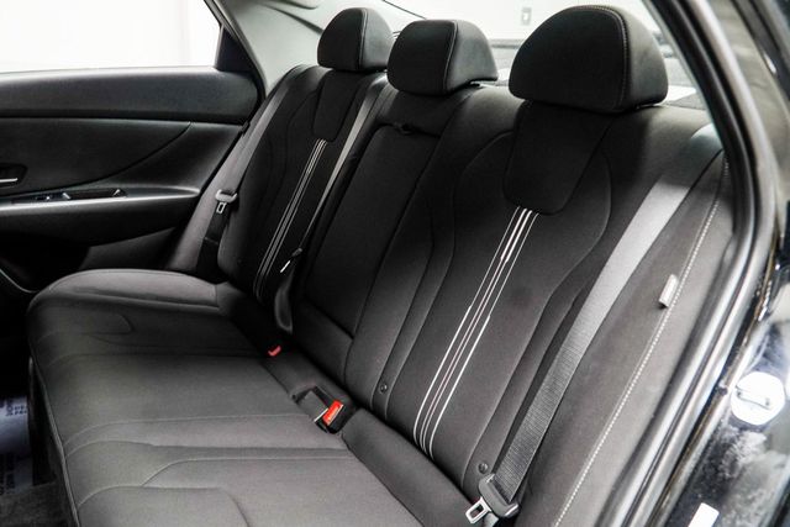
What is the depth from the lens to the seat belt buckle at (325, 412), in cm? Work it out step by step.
Edges: (295, 394), (342, 426)
True span across the line of sight ≈ 10.8 cm
Span in pixels = √((342 - 295)² + (426 - 394)²) = 57 px
Focal length ≈ 590 px
Depth = focal length × true span / span in pixels = 590 × 10.8 / 57 = 111.8 cm
